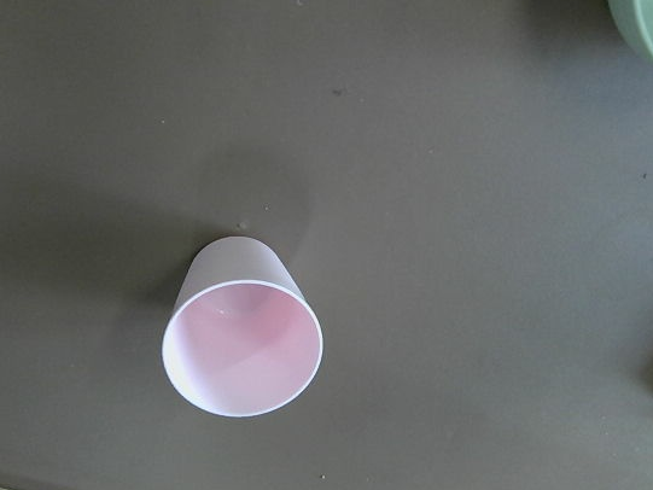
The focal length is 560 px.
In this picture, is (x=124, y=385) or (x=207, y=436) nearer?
(x=124, y=385)

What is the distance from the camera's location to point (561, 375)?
423 mm

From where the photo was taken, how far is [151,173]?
30.7 centimetres

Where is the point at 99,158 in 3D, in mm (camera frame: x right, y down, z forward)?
(-123, -47, 299)

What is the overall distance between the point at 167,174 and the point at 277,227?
0.231 ft

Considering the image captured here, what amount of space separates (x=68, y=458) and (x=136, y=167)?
0.693 ft

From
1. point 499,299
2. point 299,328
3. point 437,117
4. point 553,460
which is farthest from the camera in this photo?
point 553,460

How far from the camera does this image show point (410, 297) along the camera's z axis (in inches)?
14.59

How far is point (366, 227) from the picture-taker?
1.130 ft

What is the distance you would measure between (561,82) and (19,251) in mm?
326

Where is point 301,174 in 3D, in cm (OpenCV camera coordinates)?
(-1.5, -4.1, 32.3)

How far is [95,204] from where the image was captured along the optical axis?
30.8 centimetres

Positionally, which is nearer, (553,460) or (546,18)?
(546,18)

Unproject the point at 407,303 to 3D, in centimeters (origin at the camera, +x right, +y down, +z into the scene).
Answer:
(5.4, 3.9, 37.2)

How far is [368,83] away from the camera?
310mm

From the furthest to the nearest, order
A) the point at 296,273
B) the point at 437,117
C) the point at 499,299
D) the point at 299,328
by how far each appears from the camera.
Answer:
1. the point at 499,299
2. the point at 296,273
3. the point at 437,117
4. the point at 299,328

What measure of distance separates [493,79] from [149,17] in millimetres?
190

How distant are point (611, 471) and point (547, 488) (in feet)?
0.190

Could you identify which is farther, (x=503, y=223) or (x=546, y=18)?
(x=503, y=223)

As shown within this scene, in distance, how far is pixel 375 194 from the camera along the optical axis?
0.337 metres

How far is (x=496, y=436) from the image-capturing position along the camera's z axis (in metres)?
0.435

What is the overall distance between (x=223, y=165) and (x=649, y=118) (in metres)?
0.262

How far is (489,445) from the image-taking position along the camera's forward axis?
438 millimetres
